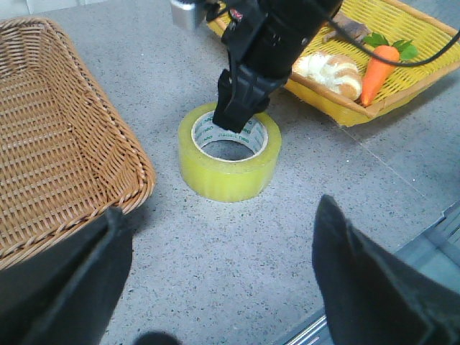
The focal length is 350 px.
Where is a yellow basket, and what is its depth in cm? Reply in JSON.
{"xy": [392, 18], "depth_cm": 58.7}
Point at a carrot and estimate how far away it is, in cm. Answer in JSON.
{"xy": [401, 49], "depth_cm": 54.6}
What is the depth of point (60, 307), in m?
0.073
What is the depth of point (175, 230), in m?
0.346
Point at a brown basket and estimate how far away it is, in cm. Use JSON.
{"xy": [74, 162], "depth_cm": 37.8}
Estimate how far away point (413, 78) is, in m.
0.537
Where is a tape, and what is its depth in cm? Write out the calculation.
Location: (218, 179)
Opposite edges: (179, 145), (275, 163)
Apparent size = √((275 - 179)² + (163 - 145)²) = 98 px
True size ≈ 10.0 cm
Depth = focal length · true size / apparent size = 350 · 10.0 / 98 = 35.7 cm
